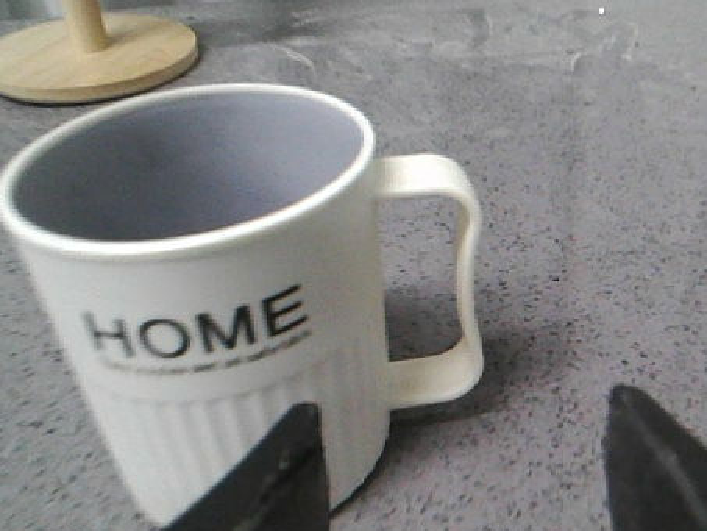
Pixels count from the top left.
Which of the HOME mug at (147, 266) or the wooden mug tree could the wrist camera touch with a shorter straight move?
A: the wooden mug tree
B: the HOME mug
B
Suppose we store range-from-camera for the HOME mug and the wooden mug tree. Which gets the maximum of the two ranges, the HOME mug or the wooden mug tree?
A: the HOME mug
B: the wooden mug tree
B
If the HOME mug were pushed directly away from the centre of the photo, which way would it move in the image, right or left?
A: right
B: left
B
